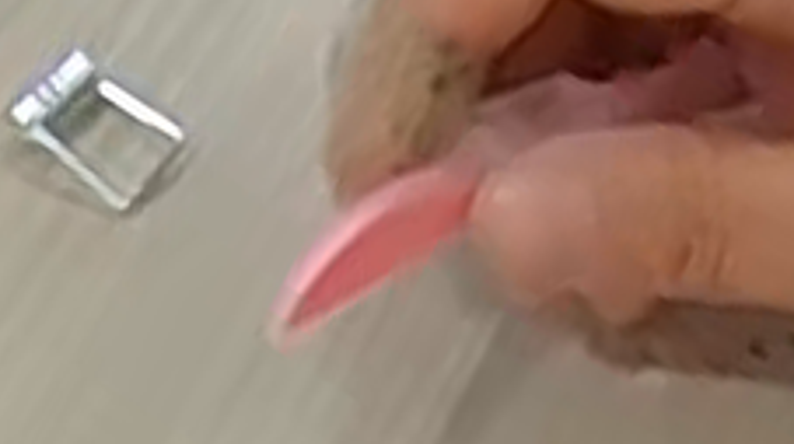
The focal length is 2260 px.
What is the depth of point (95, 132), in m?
0.310
